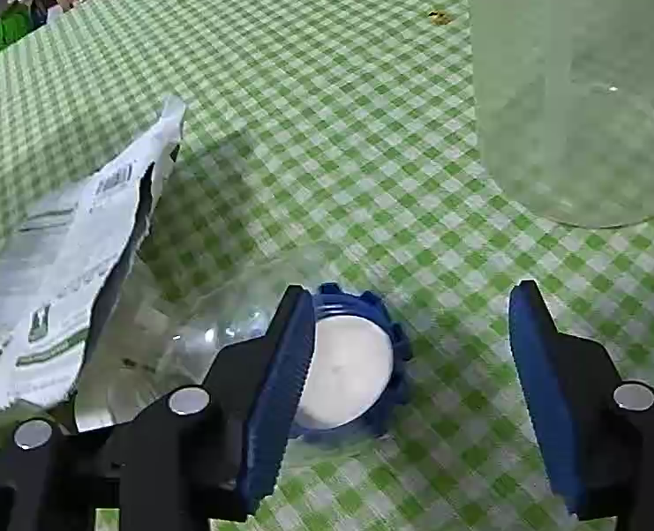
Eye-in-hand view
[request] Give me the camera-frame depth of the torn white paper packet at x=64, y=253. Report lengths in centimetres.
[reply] Estimated at 21.5 cm.
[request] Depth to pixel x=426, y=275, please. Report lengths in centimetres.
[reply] Around 21.0 cm.
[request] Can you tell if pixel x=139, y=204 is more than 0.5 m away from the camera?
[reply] no
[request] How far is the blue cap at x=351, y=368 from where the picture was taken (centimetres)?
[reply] 16.5 cm, roughly.
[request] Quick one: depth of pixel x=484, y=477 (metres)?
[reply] 0.160 m or so.
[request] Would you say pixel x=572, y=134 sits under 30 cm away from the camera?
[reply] yes
